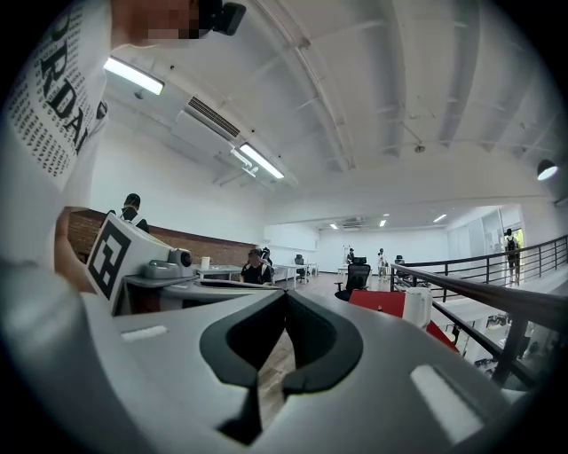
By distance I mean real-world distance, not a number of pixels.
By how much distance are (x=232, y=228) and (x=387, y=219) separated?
5929 mm

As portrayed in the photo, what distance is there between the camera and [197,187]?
2.506 m

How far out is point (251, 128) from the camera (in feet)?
6.572

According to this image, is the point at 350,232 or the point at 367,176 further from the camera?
the point at 350,232

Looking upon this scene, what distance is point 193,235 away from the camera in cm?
246.6

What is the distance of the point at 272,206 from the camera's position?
4006mm

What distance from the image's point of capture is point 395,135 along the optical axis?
1.876 meters

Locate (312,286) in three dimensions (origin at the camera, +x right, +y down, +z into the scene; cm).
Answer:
(88.3, 202.4, 413.1)

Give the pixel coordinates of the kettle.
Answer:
(417,307)

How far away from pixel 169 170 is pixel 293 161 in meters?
2.617

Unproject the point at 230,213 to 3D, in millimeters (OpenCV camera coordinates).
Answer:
(-1393, -311, 3178)

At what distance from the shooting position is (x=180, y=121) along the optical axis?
3.975 feet

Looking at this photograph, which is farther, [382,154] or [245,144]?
[382,154]

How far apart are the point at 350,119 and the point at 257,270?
2998 mm

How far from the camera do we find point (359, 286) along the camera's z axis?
81.14 inches

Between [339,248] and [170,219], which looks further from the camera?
[339,248]

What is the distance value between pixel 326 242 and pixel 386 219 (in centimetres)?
283.5

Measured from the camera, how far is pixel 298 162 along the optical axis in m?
2.898
